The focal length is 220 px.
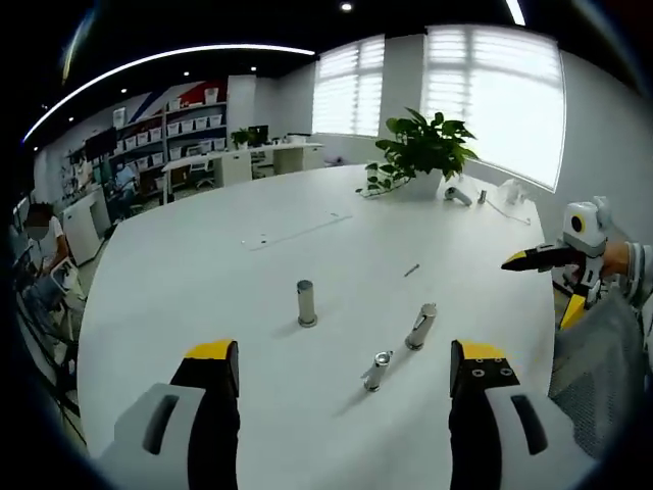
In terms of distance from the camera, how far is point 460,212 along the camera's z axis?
705 mm

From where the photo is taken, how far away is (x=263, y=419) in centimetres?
15.7

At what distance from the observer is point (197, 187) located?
143.56 inches

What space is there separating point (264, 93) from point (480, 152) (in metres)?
5.050

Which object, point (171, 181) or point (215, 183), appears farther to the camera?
point (171, 181)

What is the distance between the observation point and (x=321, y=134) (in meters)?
3.663

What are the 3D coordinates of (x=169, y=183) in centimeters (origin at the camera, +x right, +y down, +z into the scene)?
(-350.6, -135.6, 326.2)

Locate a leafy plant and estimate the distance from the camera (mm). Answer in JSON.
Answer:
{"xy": [424, 154], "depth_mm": 703}

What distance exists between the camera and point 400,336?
10.29 inches

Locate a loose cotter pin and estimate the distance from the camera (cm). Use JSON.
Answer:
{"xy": [411, 270], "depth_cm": 38.7}

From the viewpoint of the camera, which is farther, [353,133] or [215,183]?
[353,133]

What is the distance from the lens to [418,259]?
0.421m

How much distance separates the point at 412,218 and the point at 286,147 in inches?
114.51

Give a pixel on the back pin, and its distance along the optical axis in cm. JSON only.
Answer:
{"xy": [306, 302], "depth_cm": 25.3}

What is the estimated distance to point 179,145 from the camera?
3.360 m

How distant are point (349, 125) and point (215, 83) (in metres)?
3.524

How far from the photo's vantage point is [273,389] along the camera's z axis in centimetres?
18.9

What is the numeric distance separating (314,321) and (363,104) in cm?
348.2

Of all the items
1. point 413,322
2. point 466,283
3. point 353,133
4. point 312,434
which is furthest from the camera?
point 353,133

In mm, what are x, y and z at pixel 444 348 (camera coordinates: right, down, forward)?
(137, 131, 240)
